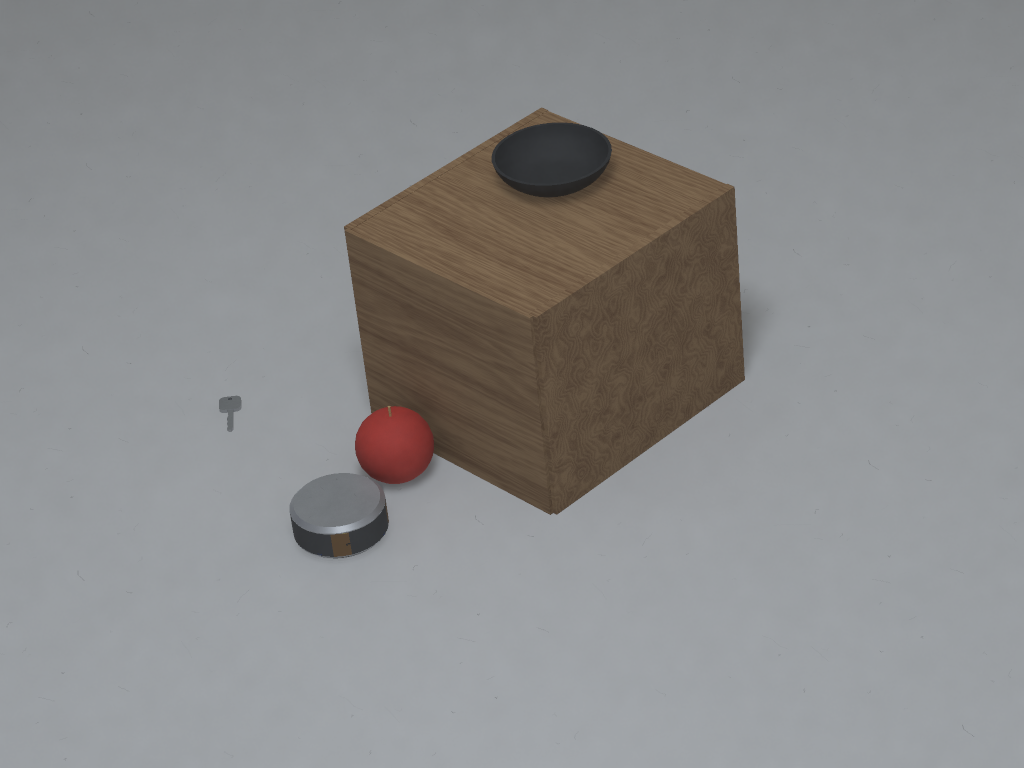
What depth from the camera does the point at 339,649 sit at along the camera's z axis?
2.42 m

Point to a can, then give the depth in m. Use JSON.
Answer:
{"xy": [339, 515], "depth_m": 2.513}

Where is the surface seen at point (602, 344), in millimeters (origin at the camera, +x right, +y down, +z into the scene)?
(79, -34, 2501)

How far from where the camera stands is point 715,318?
8.566 feet

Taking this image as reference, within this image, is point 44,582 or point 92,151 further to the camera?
point 92,151

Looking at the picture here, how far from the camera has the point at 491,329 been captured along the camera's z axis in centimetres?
246.9

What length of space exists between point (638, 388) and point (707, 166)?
0.50 metres

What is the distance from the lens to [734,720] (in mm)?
2306

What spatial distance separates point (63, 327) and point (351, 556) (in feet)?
1.64

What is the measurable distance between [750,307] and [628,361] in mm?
277

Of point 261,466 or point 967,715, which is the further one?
point 261,466

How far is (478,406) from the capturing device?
2542 millimetres

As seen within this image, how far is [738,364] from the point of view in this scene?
2665 mm

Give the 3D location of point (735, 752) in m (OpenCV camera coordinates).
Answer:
(0.177, 0.291, 2.276)

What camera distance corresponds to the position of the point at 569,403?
8.192 feet

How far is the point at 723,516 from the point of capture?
2519mm

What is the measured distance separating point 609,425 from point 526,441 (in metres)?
0.08

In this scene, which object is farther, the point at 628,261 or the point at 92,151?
the point at 92,151
